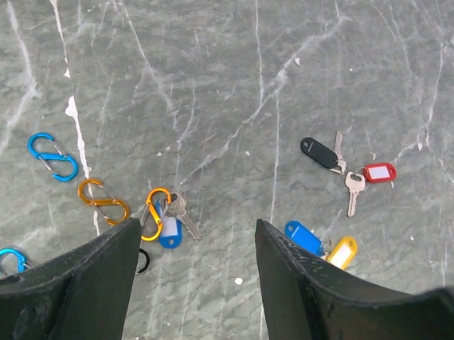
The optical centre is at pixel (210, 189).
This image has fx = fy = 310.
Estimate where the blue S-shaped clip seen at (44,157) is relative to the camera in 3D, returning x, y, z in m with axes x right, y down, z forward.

(-0.146, -0.028, 0.273)

